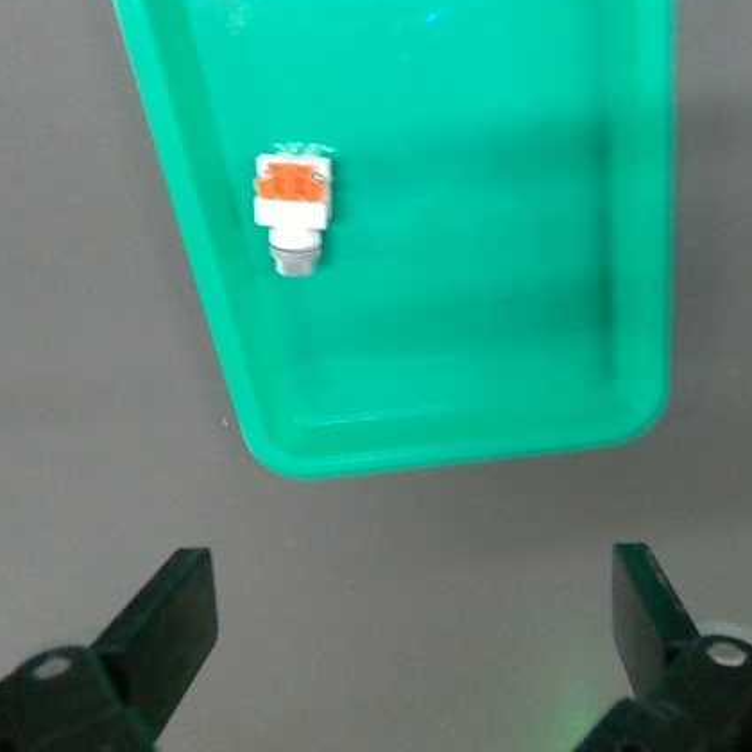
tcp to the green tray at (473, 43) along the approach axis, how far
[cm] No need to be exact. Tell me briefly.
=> About 22 cm along the axis.
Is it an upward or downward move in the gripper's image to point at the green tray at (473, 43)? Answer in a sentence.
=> The answer is up.
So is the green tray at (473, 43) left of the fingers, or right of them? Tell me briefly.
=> Right!
